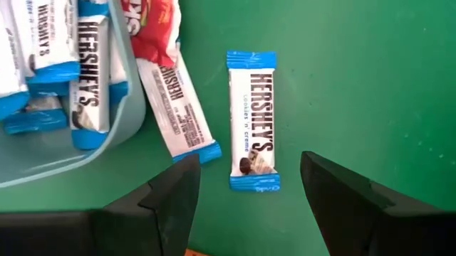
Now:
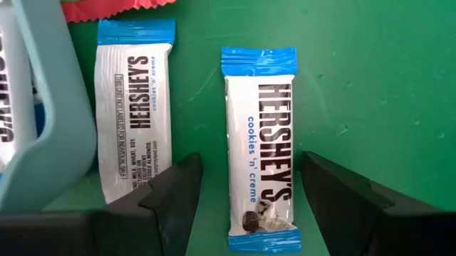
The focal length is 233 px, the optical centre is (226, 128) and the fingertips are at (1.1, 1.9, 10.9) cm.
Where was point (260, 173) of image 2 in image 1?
[251, 131]
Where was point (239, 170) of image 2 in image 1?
[237, 130]
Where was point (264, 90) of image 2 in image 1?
[254, 78]
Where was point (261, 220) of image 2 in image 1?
[252, 164]
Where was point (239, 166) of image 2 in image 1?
[237, 127]
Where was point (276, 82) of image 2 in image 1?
[262, 73]
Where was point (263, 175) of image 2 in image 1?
[253, 133]
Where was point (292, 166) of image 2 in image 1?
[273, 128]
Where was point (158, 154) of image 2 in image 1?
[194, 112]
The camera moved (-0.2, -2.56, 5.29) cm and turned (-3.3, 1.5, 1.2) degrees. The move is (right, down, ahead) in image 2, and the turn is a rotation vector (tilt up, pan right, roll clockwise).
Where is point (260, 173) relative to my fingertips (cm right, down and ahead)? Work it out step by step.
Match in image 1: (251, 131)
Lens distortion: small
Without the rotation = (251, 131) rotated by (3.3, -1.5, -1.2) degrees = (245, 117)
Parallax in y = 117 - 173 = -56 px
Pixels from centre = 117 - 128 = -11 px
Depth = (focal length * move down - pixels from centre * move ahead) / parallax = (233 * (-2.56) - (-11) * 5.29) / (-56) = (-596.48 - (-58.19)) / (-56) = -538.29 / (-56) = 9.6 cm
Right of the camera = (x - centre x) * depth / focal length = (260 - 226) * 9.6 / 233 = 1.4 cm
Down from the camera = (y - centre y) * depth / focal length = (173 - 128) * 9.6 / 233 = 1.9 cm
From the fingertips = (right, down, depth) - fingertips = (1.4, 1.9, 9.6) - (1.1, 1.9, 10.9) = (0.3, 0.0, -1.3) cm
Between the fingers? yes
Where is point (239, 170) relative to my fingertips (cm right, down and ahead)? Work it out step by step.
Match in image 1: (237, 130)
Lens distortion: small
Without the rotation = (237, 130) rotated by (3.3, -1.5, -1.2) degrees = (231, 116)
Parallax in y = 116 - 170 = -54 px
Pixels from centre = 116 - 128 = -12 px
Depth = (focal length * move down - pixels from centre * move ahead) / parallax = (233 * (-2.56) - (-12) * 5.29) / (-54) = (-596.48 - (-63.48)) / (-54) = -533 / (-54) = 9.9 cm
Right of the camera = (x - centre x) * depth / focal length = (239 - 226) * 9.9 / 233 = 0.6 cm
Down from the camera = (y - centre y) * depth / focal length = (170 - 128) * 9.9 / 233 = 1.8 cm
From the fingertips = (right, down, depth) - fingertips = (0.6, 1.8, 9.9) - (1.1, 1.9, 10.9) = (-0.5, -0.1, -1.0) cm
Between the fingers? yes
